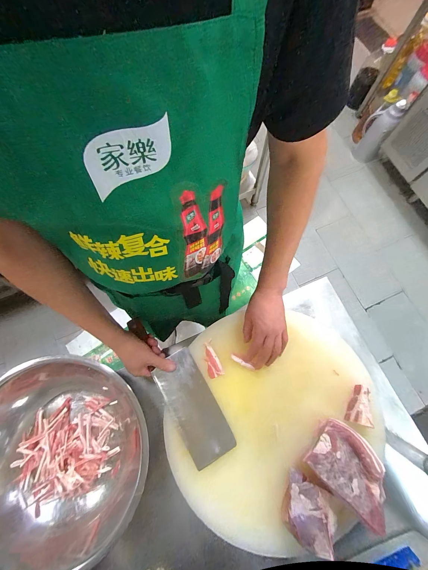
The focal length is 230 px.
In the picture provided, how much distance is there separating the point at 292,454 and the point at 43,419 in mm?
566

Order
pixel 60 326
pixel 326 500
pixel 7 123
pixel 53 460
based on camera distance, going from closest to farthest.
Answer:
1. pixel 7 123
2. pixel 326 500
3. pixel 53 460
4. pixel 60 326

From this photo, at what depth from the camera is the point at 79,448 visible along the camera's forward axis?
0.52 m

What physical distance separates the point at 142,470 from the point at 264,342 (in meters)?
0.34

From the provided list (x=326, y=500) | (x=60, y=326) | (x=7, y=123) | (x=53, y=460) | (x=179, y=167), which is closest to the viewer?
(x=7, y=123)

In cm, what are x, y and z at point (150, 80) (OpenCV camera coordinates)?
(-4.4, -14.4, 16.4)

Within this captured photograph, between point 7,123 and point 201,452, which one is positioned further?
point 201,452

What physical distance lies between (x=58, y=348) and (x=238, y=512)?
5.074ft

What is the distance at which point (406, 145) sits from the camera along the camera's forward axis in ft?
4.57

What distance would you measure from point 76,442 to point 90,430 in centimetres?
3.6

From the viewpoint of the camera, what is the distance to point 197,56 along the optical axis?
16.3 centimetres

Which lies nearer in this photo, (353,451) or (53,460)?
(353,451)

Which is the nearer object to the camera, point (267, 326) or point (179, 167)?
point (179, 167)

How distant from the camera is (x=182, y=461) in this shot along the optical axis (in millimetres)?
470

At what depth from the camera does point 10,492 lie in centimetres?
48.4

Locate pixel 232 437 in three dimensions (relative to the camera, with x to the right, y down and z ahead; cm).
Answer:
(3.8, 31.5, 48.2)

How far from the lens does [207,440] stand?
1.580 ft

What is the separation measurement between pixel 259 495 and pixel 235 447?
3.38 inches

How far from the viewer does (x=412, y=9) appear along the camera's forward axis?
1338 millimetres

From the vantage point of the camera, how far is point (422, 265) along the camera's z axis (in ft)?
5.14

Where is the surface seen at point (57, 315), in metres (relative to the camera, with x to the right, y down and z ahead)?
(-1.107, 0.218, 1.649)

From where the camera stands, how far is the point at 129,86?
0.16 m

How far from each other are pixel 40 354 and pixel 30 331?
18.4cm
